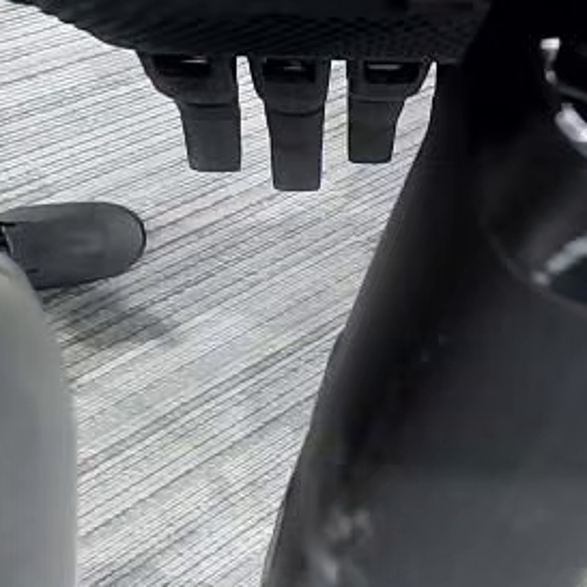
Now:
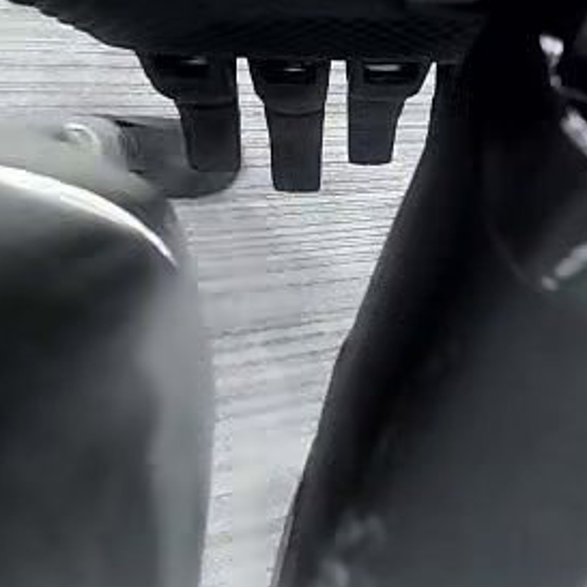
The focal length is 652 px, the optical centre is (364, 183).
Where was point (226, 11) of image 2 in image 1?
on the gripper
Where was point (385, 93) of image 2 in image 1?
on the gripper
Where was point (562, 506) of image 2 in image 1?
on the gripper
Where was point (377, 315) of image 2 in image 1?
on the gripper
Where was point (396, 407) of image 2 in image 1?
on the gripper
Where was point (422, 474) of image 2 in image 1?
on the gripper
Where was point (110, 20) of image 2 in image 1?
on the gripper
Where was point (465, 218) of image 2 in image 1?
on the gripper
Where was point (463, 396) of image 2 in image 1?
on the gripper
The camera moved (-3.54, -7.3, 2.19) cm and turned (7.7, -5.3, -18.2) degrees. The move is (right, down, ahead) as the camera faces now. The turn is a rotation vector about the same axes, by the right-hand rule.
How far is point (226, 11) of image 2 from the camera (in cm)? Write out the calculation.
In image 1: it moves with the camera, so can't triangulate
Estimated depth ≈ 7.1 cm
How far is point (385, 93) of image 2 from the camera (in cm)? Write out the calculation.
In image 1: it moves with the camera, so can't triangulate
Estimated depth ≈ 13.0 cm
